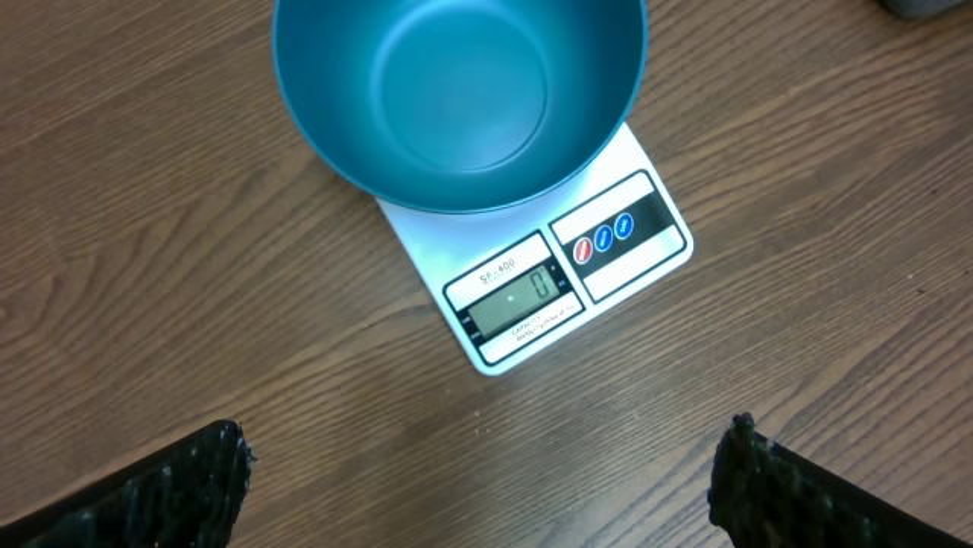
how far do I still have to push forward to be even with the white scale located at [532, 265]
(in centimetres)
19.3

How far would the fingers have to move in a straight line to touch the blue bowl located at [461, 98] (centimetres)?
23.0

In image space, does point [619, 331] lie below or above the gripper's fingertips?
above

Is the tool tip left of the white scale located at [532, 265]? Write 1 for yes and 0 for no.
1

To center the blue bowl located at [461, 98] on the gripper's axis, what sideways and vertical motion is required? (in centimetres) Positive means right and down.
-1.5, -3.9

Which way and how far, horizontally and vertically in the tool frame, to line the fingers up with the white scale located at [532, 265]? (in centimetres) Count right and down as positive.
2.6, 5.1

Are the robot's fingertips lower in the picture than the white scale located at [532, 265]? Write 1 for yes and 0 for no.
1

